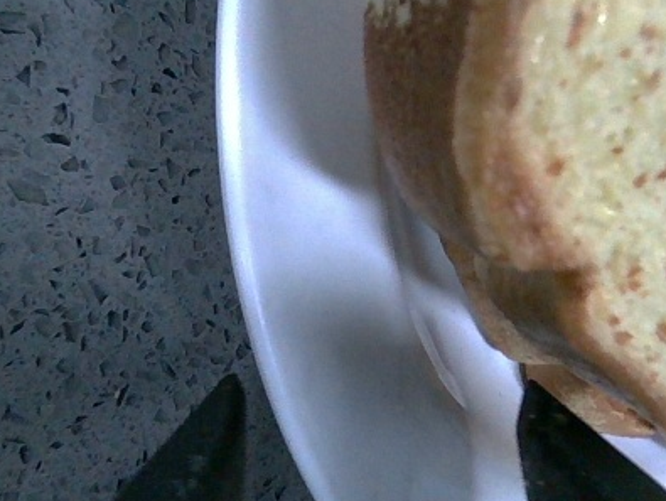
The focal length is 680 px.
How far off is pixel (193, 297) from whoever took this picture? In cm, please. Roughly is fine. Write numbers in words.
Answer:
Ten centimetres.
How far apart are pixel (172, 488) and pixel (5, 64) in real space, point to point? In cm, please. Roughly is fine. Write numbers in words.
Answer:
Six centimetres.
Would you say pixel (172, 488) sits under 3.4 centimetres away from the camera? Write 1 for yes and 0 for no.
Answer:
0
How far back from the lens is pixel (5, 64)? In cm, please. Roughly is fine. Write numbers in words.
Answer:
Nine centimetres.
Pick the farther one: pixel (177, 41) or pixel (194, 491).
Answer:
Pixel (177, 41).
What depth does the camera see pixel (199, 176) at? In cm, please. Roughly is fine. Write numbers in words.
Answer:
Ten centimetres.
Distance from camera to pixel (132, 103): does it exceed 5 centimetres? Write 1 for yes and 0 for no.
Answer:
1
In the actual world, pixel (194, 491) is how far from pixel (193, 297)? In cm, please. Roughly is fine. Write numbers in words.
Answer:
Three centimetres.
